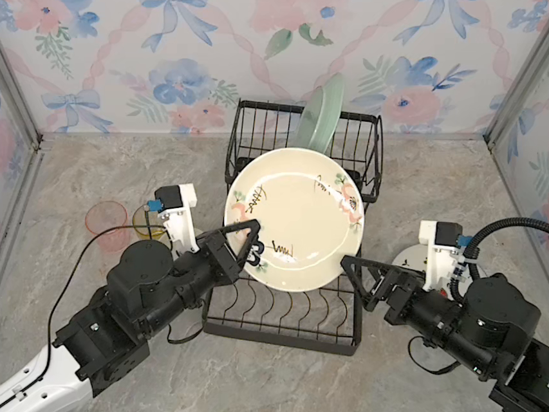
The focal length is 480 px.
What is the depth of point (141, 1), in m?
0.990
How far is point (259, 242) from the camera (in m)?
0.667
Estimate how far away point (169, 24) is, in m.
1.026
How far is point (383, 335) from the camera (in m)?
0.906
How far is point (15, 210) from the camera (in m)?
1.141
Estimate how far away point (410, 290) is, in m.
0.584
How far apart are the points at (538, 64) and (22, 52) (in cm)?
114.6
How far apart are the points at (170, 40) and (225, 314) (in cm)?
59.6
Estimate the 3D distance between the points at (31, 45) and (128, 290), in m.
0.781
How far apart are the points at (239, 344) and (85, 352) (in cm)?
43.6
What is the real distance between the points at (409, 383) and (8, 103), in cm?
104.5
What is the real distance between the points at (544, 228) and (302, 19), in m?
0.682
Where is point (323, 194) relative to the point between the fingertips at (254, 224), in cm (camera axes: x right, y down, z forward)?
9.8, -4.1, 1.0
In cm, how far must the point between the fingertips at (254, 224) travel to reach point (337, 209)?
12.1
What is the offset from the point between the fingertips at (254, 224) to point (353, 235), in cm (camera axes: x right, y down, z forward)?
14.0, 1.7, 0.4
